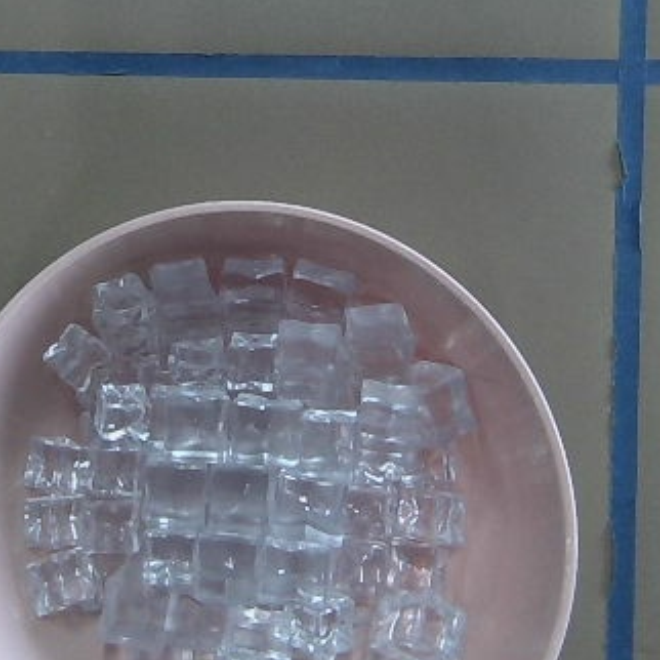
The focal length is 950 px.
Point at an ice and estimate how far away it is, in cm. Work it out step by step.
Location: (417, 626)
Endpoints: (376, 632), (464, 632)
Size in the image = 464 - 376 = 88 px
True size: about 3.0 cm
Depth = focal length * true size / size in the image = 950 * 3.0 / 88 = 32.4 cm
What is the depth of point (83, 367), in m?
0.35
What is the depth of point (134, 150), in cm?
40.5
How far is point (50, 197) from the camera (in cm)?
40.8
